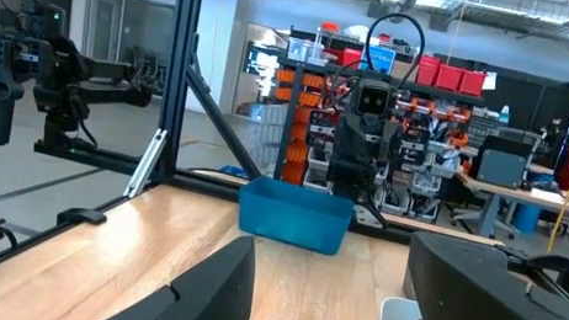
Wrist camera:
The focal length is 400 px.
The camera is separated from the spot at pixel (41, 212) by 234 centimeters.
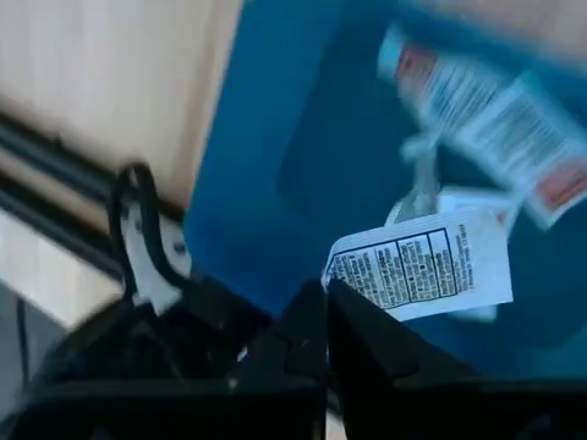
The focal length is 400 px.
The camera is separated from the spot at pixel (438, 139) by 17 centimeters.
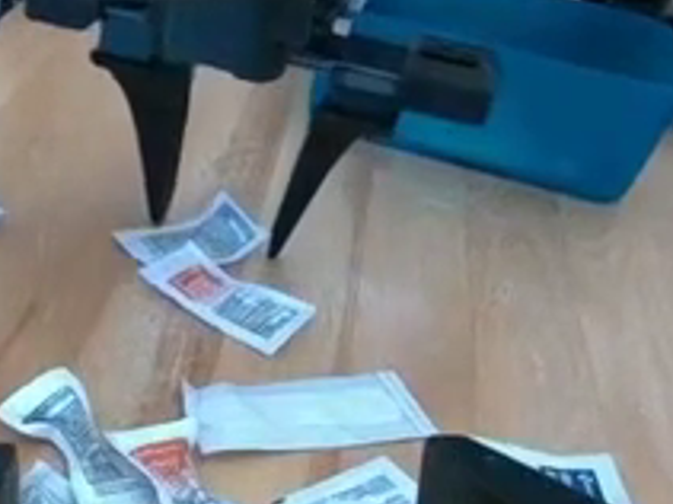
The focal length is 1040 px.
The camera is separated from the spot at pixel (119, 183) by 46 centimeters.
